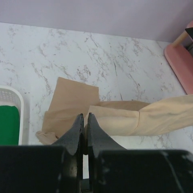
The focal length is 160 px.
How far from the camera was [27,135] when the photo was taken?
21.49 inches

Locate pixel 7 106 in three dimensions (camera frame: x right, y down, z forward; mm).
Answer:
(-300, 35, 515)

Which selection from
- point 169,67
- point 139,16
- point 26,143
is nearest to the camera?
point 26,143

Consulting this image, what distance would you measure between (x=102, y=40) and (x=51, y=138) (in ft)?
1.898

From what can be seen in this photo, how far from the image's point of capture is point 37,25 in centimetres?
76.7

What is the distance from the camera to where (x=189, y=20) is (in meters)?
0.875

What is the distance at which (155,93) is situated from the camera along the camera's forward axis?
79.6 centimetres

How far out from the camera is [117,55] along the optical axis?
835mm

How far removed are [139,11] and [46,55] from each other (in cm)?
49.9

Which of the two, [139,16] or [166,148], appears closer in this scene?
[166,148]

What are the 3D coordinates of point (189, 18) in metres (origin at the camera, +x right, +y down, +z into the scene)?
(0.498, -0.415, 0.860)

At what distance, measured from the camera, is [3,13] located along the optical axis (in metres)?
0.681

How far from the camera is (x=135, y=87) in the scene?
2.543 feet

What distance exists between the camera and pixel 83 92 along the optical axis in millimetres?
683

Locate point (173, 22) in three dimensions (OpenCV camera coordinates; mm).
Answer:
(418, -401, 872)

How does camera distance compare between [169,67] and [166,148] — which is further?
[169,67]

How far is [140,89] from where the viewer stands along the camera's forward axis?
780mm

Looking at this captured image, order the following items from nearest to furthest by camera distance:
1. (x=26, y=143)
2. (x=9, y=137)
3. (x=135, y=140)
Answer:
1. (x=9, y=137)
2. (x=26, y=143)
3. (x=135, y=140)

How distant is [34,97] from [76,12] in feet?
1.455

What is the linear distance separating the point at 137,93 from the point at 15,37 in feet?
2.067

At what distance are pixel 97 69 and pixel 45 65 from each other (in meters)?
0.240

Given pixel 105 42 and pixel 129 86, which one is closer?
pixel 129 86

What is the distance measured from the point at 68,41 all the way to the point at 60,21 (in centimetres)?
10.6
